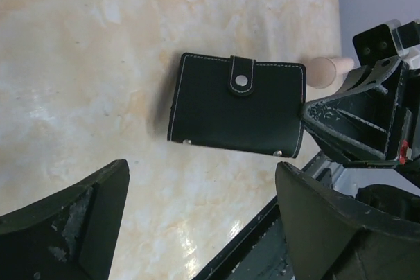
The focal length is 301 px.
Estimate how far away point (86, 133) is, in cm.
20.0
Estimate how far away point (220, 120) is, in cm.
23.6
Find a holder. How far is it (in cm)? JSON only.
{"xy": [237, 105], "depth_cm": 23.8}
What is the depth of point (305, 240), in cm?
10.5
